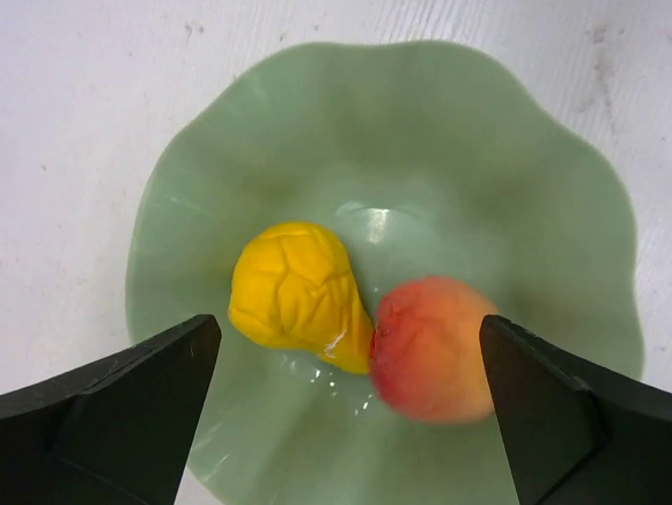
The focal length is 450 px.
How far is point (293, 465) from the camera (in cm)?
22.4
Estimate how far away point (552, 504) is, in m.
0.09
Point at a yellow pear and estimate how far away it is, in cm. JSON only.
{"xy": [296, 290], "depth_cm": 19.9}
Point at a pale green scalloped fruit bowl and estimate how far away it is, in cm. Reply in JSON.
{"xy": [382, 131], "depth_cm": 21.3}
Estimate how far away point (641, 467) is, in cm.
6.3
